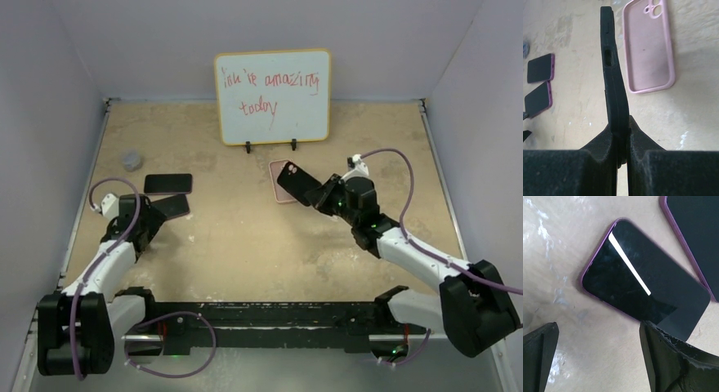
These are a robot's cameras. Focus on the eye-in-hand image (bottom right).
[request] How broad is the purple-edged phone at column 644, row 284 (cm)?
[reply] around 6.8 cm
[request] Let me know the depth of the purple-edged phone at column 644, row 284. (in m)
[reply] around 0.166 m
